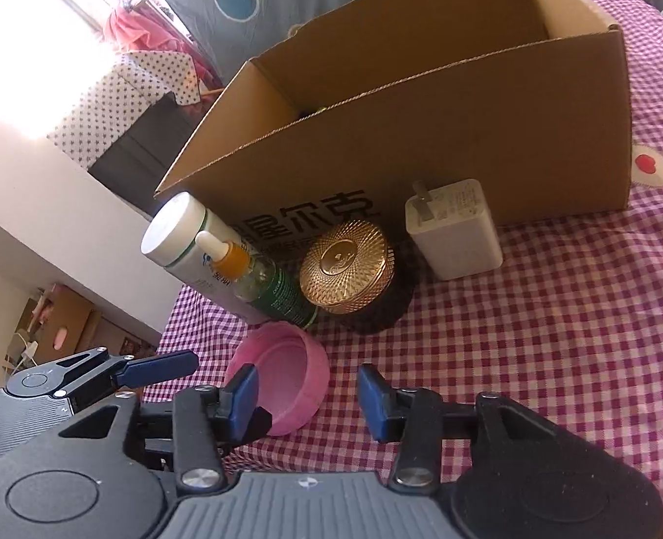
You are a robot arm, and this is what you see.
Which is closer to the camera if you compare point [288, 258] and point [141, 132]?

point [288, 258]

How far into the scene is point [184, 357], counting from the camera? Use inches. Number only.

8.8

Please report the distance between the lens and point [582, 343]. Use inches. Number only.

5.7

Depth order question: does point [215, 67] come after point [594, 254] going away from the camera? True or false?

True

Camera distance of point [582, 332]? Use inches. Number only.

5.8

In the actual world, point [582, 343] is how far from point [288, 258]? Use inches. Number only.

8.7

